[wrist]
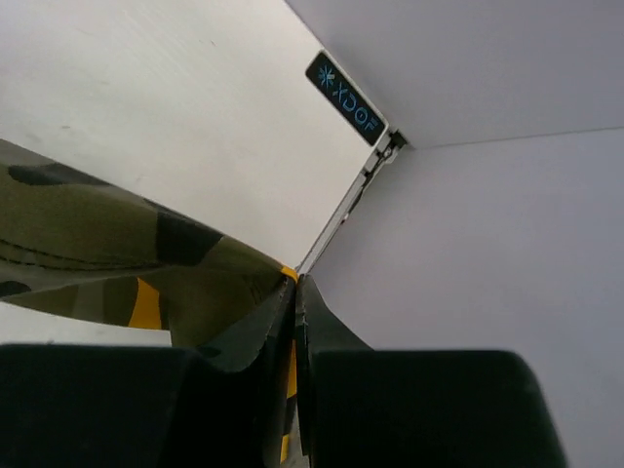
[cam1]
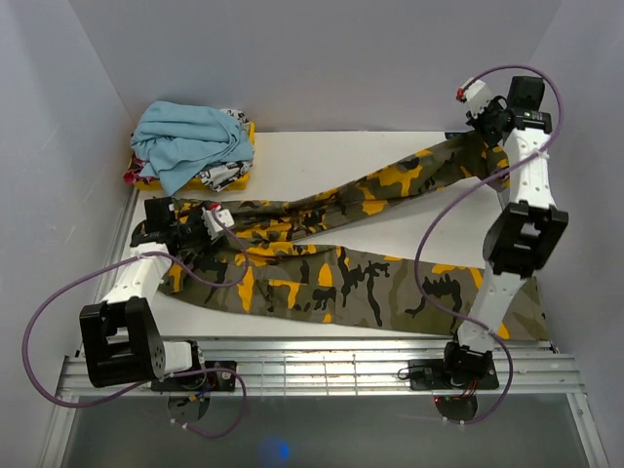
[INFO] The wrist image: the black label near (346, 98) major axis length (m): 0.112
